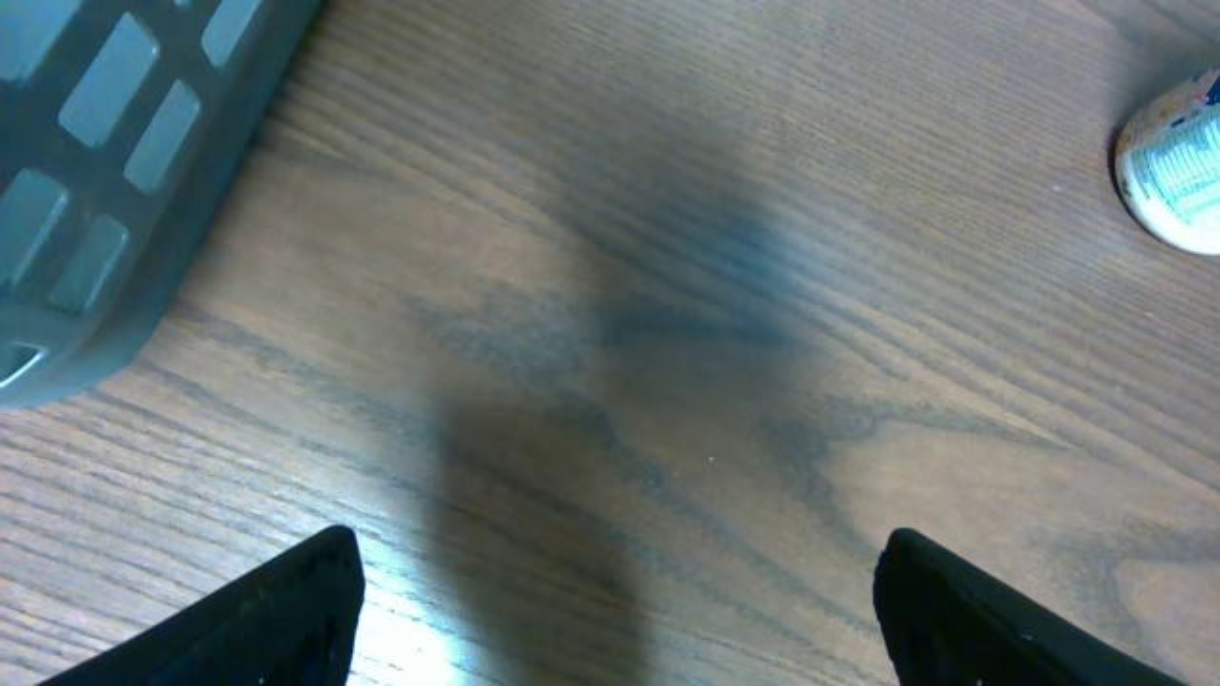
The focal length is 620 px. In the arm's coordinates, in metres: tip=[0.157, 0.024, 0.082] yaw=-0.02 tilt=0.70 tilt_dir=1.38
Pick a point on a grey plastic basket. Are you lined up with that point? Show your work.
Grey plastic basket: at (138, 77)
Going straight down, the gripper lands at: (564, 527)
Offset right in the image ~ -0.099 m
Offset up in the image ~ 0.095 m
Image right, in the arm's axes = (cos(yaw), sin(yaw)) = (cos(-0.02), sin(-0.02)) = (1.000, -0.020)
Image up, in the arm's axes = (-sin(yaw), cos(yaw)) = (0.020, 1.000)
Move = offset right * image right + offset up * image up = -0.099 * (1.000, -0.020) + 0.095 * (0.020, 1.000) = (-0.097, 0.097) m
Target = tip + move = (0.157, 0.024) + (-0.097, 0.097) = (0.060, 0.121) m
Length of the move = sqrt((-0.097)**2 + 0.097**2) = 0.137 m
Lined up (within 0.02 m)? 0.137 >= 0.02, so no
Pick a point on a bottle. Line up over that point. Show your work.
Bottle: at (1167, 145)
Going straight down, the gripper lands at: (564, 527)
Offset right in the image ~ 0.214 m
Offset up in the image ~ 0.135 m
Image right, in the arm's axes = (cos(yaw), sin(yaw)) = (cos(-0.02), sin(-0.02)) = (1.000, -0.020)
Image up, in the arm's axes = (-sin(yaw), cos(yaw)) = (0.020, 1.000)
Move = offset right * image right + offset up * image up = 0.214 * (1.000, -0.020) + 0.135 * (0.020, 1.000) = (0.217, 0.131) m
Target = tip + move = (0.157, 0.024) + (0.217, 0.131) = (0.374, 0.155) m
Length of the move = sqrt(0.217**2 + 0.131**2) = 0.253 m
Already lined up (within 0.02 m)? 0.253 >= 0.02, so no
